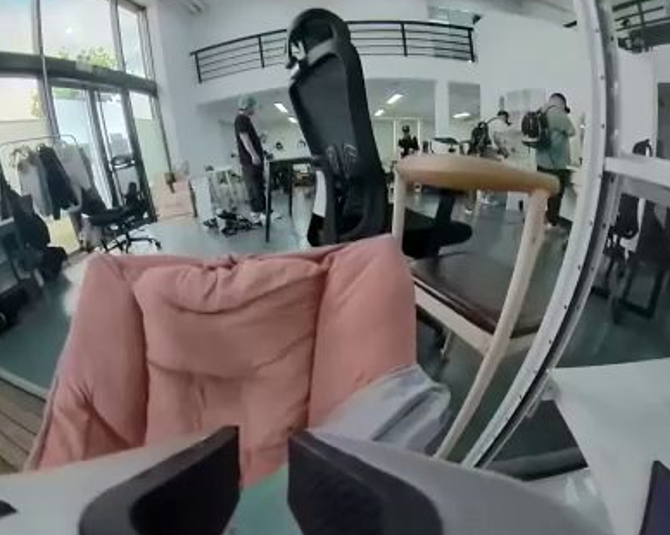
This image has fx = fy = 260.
> Which is closer: the surface at (227,114), the surface at (183,68)? Use a full sentence.
In this photo, of the surface at (227,114) and the surface at (183,68), the one closer to the camera is the surface at (183,68).
> closer one? the surface at (247,223) / the surface at (185,333)
Use a full sentence.
Between the surface at (247,223) and the surface at (185,333), the one more in the foreground is the surface at (185,333).
> What distance separates the surface at (154,382) from the surface at (247,223)? A rough figure will do. Use a full sentence.
The real-world distance between the surface at (154,382) and the surface at (247,223) is approximately 9 ft.
> Guess how far the surface at (45,252) is from the lens. A rough figure will do. Tell me briefly.
The surface at (45,252) sits 5 ft from the camera.
> If you stretched a string from the surface at (183,68) straight to the surface at (45,252), how long would it be? A rough figure will do. Use a full sentence.
A string stretched from the surface at (183,68) to the surface at (45,252) would measure 16 ft.
> How far apart, point to point, are the surface at (227,114) and the surface at (185,333)? A rough figure will do. Use a full sentence.
The surface at (227,114) and the surface at (185,333) sit about 22 ft from each other.
